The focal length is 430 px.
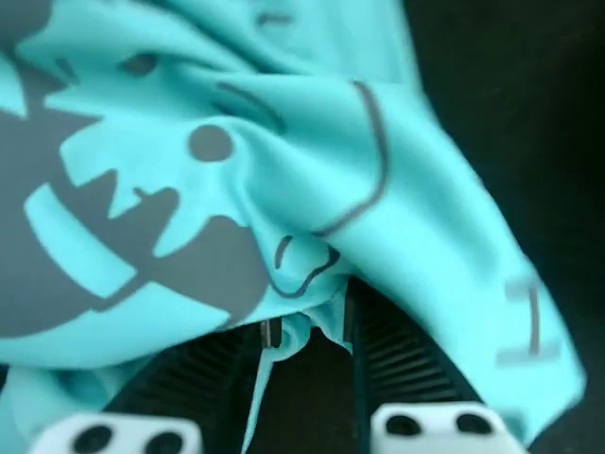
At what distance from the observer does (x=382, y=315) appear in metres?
0.110

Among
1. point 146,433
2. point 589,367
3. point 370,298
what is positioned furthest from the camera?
point 589,367

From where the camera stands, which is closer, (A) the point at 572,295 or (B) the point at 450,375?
(B) the point at 450,375

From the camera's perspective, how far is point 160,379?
0.290ft

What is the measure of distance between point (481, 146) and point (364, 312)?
0.076 m

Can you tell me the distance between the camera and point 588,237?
0.154 metres

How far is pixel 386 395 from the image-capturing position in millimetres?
85

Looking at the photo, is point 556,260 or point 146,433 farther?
point 556,260

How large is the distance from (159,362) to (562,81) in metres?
0.147

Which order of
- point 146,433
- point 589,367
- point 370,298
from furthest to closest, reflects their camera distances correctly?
point 589,367, point 370,298, point 146,433

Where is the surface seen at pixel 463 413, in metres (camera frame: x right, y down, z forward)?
(0.030, 0.035, 0.078)

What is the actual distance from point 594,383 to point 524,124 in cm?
11.0

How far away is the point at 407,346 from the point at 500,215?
0.078m

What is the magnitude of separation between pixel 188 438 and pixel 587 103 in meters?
0.153

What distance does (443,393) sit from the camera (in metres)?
0.084

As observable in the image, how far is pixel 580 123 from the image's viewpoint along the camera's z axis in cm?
14.4

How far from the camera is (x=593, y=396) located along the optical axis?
0.571 feet

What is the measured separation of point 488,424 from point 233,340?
0.057 meters

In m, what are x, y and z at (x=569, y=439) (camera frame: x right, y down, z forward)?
(0.115, 0.092, 0.181)

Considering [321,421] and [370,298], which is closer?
[370,298]

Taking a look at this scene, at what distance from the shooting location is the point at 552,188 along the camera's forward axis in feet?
0.492

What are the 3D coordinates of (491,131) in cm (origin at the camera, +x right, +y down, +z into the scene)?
(6.5, -3.0, 14.5)

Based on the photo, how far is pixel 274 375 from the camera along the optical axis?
17.5 cm
